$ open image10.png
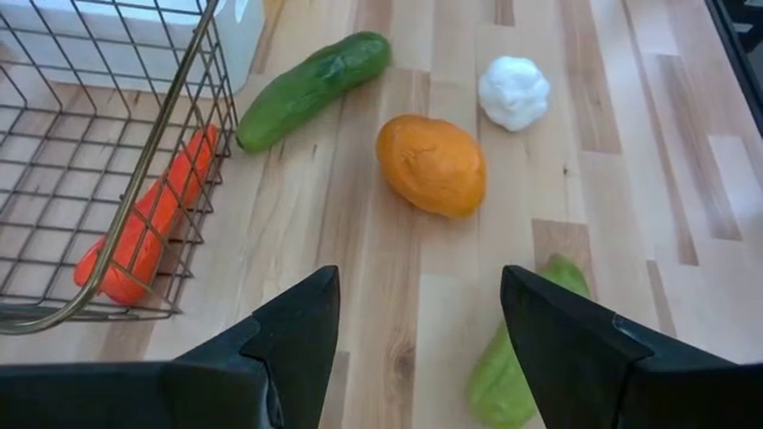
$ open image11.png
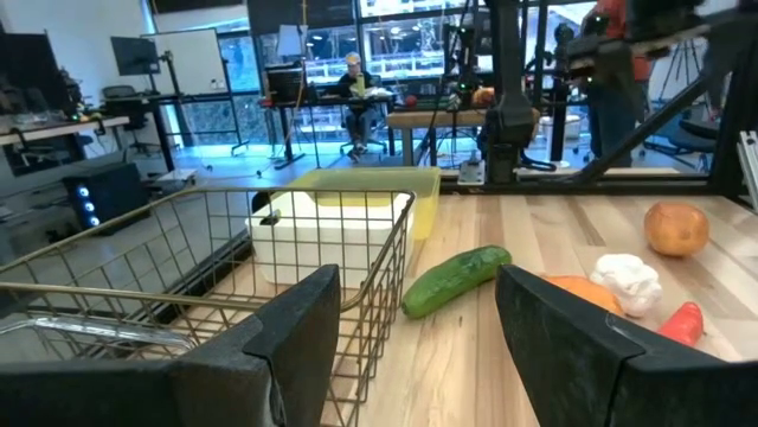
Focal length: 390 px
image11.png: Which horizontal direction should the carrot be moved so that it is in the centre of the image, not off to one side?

left

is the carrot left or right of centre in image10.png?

left

